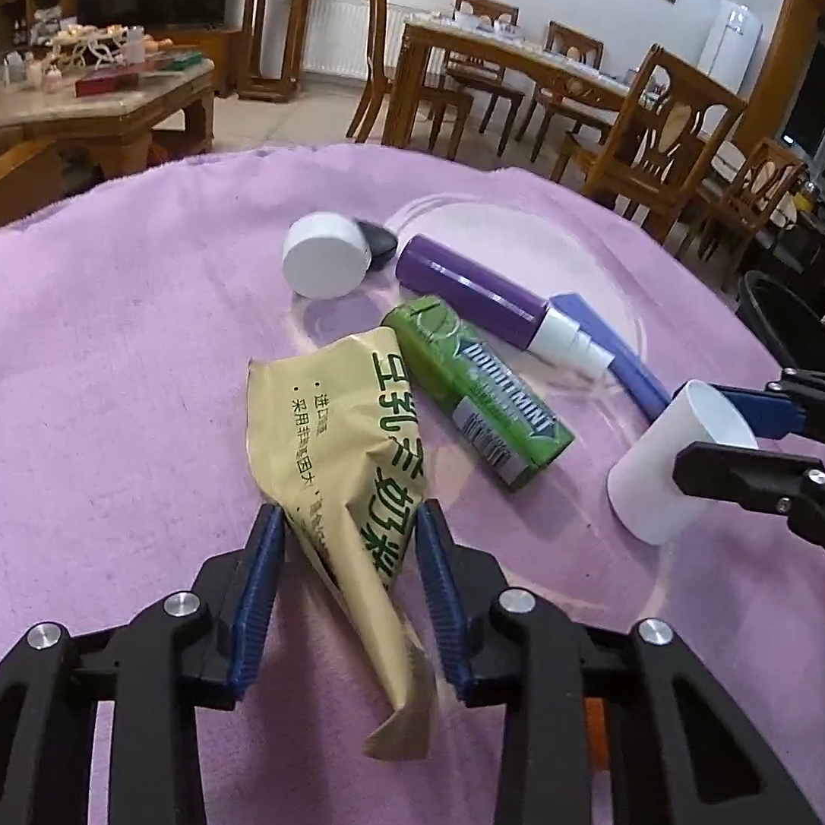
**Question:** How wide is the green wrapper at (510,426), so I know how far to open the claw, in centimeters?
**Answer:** 2.8 centimeters

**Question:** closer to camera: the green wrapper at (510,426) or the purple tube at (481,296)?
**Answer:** the green wrapper

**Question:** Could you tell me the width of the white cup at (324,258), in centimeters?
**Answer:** 3.7 centimeters

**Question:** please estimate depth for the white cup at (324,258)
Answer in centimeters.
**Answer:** 18.9 centimeters

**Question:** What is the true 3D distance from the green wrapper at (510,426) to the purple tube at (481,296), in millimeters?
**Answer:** 71 millimeters

